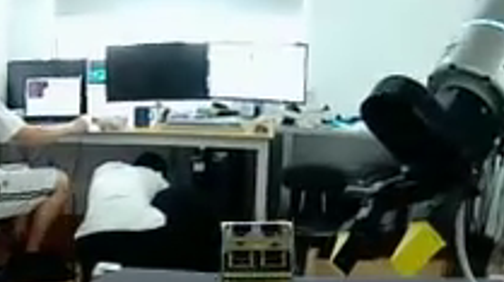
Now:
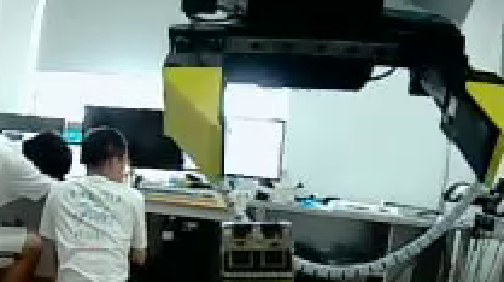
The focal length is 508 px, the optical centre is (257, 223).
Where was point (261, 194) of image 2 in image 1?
[288, 118]
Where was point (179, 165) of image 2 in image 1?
[205, 93]
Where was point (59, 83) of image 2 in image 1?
[79, 25]
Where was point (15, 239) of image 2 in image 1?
[46, 179]
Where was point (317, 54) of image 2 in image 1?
moved
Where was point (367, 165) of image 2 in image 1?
hidden
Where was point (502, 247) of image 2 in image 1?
out of view
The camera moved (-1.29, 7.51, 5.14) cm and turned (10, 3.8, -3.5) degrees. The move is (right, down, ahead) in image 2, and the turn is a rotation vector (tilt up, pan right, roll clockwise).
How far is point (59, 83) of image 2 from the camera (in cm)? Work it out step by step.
In image 1: (79, 25)
Lens distortion: too large to triangulate
Depth by eye ≈ 300.5 cm
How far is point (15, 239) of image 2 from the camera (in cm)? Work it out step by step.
In image 1: (46, 179)
Lens distortion: too large to triangulate
Depth by eye ≈ 218.8 cm
